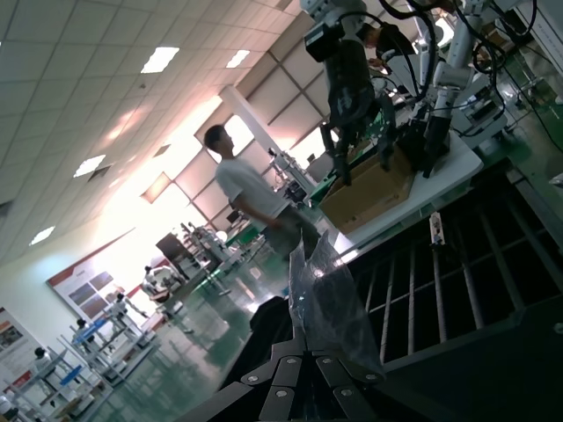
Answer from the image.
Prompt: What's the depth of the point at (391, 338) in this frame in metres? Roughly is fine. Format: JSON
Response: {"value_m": 0.4}

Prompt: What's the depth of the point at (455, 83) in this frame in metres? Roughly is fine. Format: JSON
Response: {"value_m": 1.2}

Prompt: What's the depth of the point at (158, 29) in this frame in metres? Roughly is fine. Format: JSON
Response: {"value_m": 4.7}

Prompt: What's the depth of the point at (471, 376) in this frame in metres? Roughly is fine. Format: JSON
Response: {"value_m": 0.3}

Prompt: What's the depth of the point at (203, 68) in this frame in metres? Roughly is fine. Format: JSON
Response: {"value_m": 6.4}

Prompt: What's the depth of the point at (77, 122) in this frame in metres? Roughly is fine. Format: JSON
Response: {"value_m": 5.0}

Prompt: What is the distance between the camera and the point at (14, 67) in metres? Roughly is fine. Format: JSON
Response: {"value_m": 3.5}

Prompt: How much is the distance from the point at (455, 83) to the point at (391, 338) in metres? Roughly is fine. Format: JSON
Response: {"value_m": 1.1}

